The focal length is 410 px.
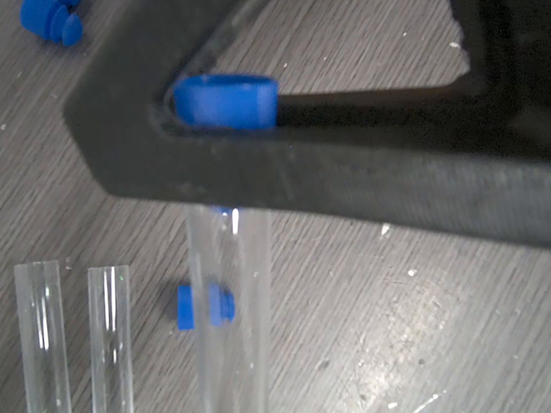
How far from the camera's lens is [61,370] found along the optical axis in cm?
14.7

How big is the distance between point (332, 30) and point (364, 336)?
0.124 m

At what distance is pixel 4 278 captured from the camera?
147 mm

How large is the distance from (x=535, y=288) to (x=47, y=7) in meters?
0.232

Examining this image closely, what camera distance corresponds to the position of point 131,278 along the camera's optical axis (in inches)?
6.19

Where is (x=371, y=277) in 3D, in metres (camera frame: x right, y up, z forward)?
(0.039, -0.029, 0.179)

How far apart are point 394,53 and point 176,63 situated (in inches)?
6.22

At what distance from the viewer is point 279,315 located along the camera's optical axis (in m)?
0.168

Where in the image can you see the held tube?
(230, 325)

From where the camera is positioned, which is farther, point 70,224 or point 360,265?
point 360,265

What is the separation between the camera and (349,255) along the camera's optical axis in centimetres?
17.8

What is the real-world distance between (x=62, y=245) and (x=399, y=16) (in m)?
0.172

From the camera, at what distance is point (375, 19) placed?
191 mm

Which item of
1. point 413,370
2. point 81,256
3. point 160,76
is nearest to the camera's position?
point 160,76

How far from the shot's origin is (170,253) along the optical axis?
0.162 meters

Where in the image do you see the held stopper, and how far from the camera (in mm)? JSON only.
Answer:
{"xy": [224, 100], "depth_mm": 66}

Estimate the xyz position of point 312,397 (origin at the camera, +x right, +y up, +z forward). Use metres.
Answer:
(0.014, -0.074, 0.167)

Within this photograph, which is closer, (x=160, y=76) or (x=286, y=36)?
(x=160, y=76)

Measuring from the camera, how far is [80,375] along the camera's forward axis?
0.488ft
